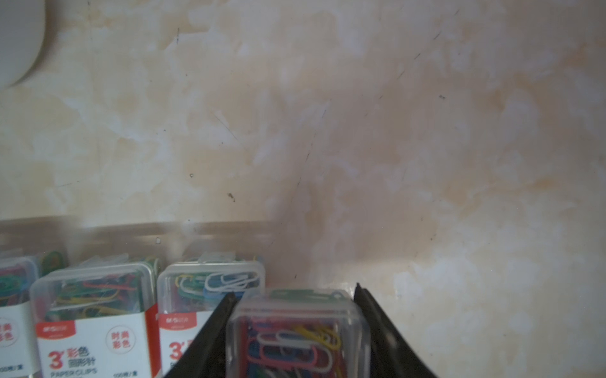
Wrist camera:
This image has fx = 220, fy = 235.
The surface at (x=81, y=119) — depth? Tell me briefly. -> 4.5 in or so.
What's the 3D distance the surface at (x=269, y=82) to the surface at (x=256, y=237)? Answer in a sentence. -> They're about 3.3 in apart.
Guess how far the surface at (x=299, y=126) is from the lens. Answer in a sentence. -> Its depth is about 4.9 in.
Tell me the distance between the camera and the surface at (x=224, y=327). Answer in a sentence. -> The surface at (x=224, y=327) sits about 3.0 in away.
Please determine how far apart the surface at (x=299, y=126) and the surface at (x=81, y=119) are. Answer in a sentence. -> They're about 4.8 in apart.
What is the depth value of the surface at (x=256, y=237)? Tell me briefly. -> Close to 5.0 in.
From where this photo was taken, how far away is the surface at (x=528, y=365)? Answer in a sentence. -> It's 6.0 in away.
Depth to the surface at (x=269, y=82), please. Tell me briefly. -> Depth: 4.7 in.
